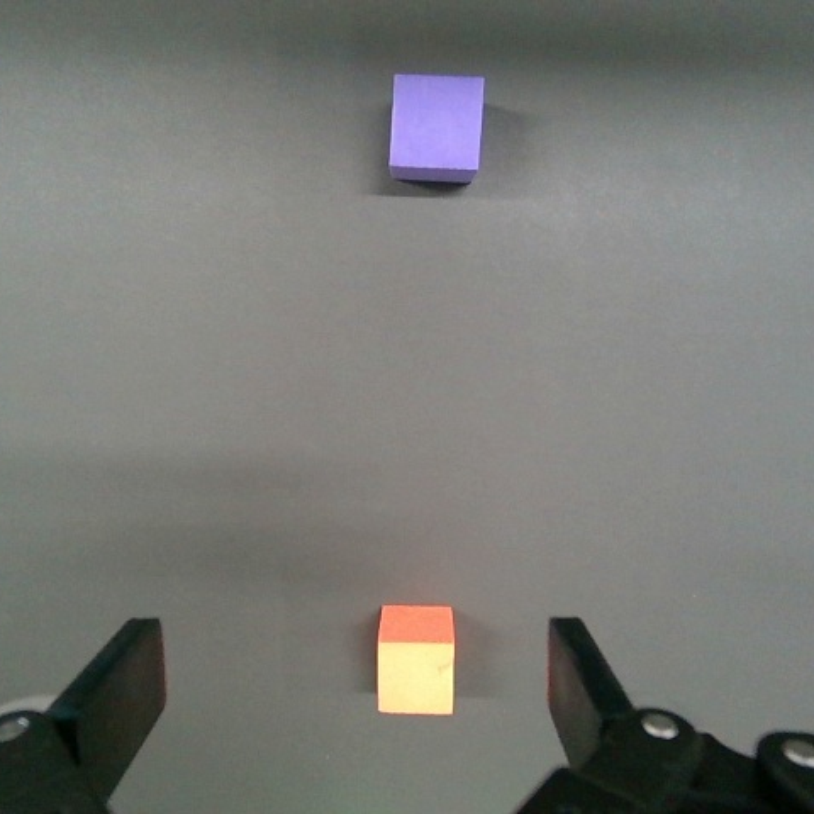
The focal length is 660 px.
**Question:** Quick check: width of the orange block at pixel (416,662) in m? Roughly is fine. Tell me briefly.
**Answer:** roughly 0.06 m

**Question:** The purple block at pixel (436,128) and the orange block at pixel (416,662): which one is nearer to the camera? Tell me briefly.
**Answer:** The purple block is closer.

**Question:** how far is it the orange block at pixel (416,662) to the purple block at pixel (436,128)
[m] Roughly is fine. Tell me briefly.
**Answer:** Approximately 0.39 m.

